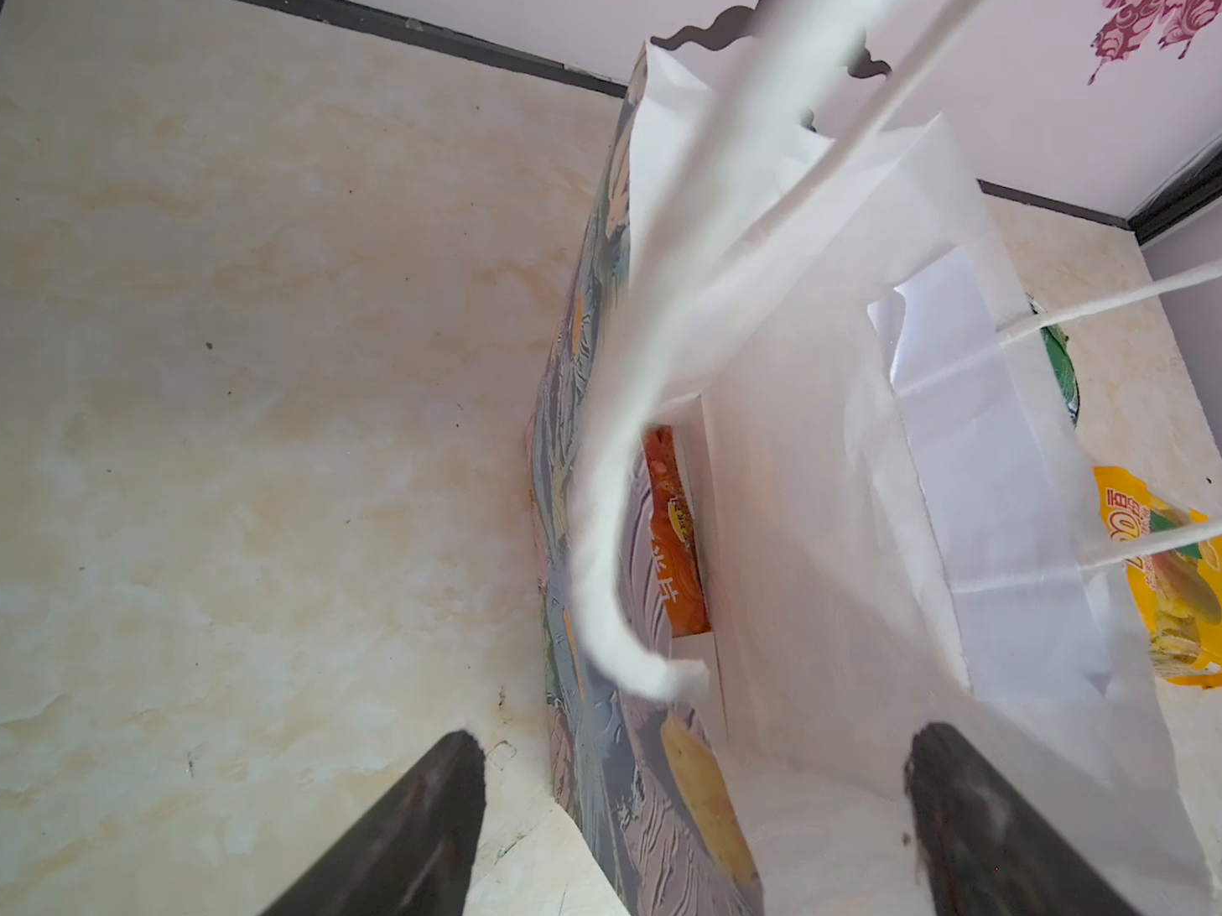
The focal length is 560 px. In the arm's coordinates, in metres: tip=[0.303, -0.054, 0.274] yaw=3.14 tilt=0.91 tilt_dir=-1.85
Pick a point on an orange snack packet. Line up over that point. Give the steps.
Orange snack packet: pixel (671, 512)
Spot straight below the gripper: (689, 769)
Error right in the image ≈ 0.067 m, ignoring height (the point only appears left of the landing spot because of the viewpoint)
Error up in the image ≈ 0.110 m
Image right, in the arm's axes = (cos(yaw), sin(yaw)) = (cos(3.14), sin(3.14)) = (-1.000, 0.002)
Image up, in the arm's axes = (-sin(yaw), cos(yaw)) = (-0.002, -1.000)
Move = error right × image right + error up × image up = 0.067 × (-1.000, 0.002) + 0.110 × (-0.002, -1.000) = (-0.067, -0.110) m
Target = tip + move = (0.303, -0.054) + (-0.067, -0.110) = (0.236, -0.164) m
Length of the move = √((-0.067)² + (-0.110)²) = 0.129 m
Lined up to begin with (within 0.02 m)? 0.129 ≥ 0.02, so no
